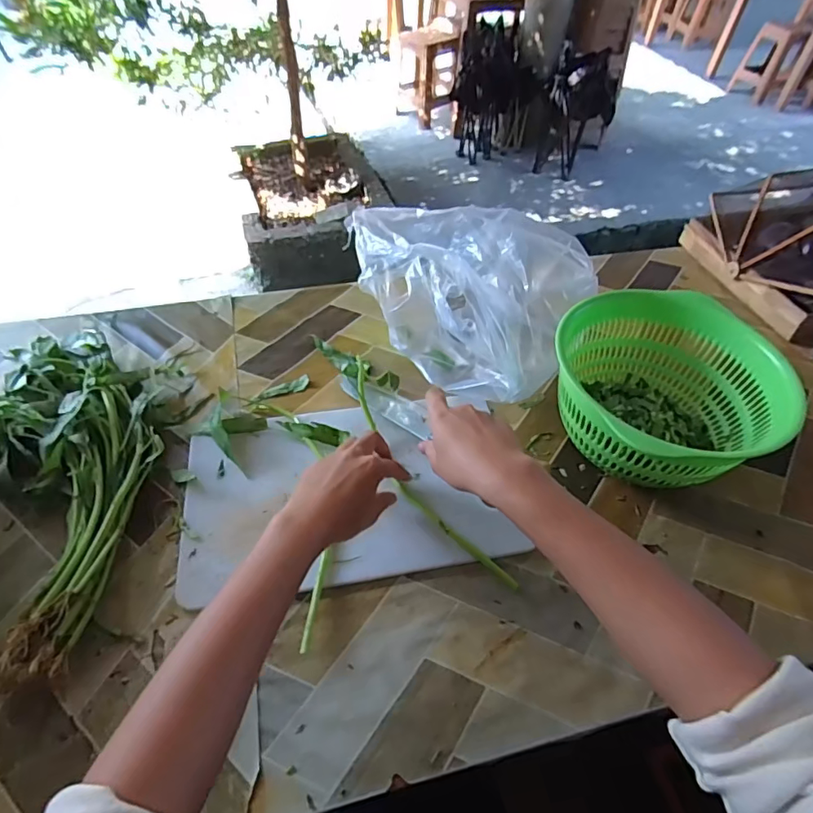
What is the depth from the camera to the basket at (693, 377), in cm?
52.8
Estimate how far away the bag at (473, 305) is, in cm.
61.6
